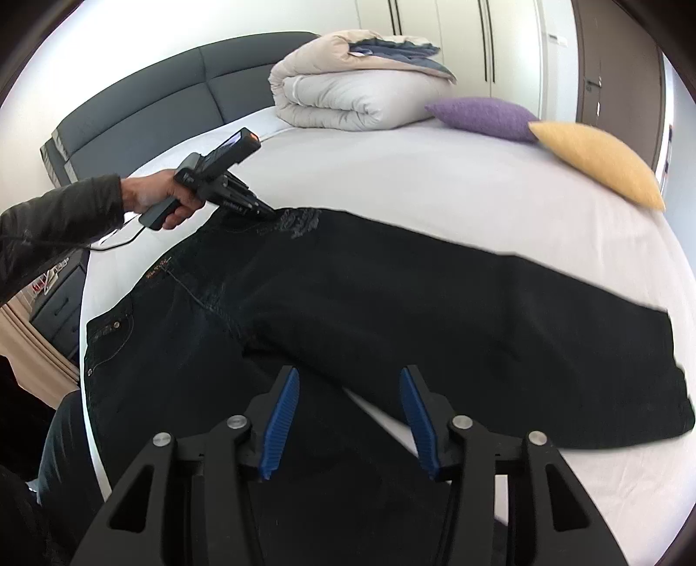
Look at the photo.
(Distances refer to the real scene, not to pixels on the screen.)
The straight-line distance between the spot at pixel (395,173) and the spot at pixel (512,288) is 0.336 metres.
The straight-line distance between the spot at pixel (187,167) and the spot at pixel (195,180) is 0.022 metres.
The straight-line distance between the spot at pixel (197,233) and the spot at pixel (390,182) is 0.343 metres.
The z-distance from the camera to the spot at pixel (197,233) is 0.384 metres.
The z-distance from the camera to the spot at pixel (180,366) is 0.226 metres.
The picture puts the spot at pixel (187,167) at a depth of 0.256 metres.
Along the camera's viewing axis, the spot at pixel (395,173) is 0.468 metres out.
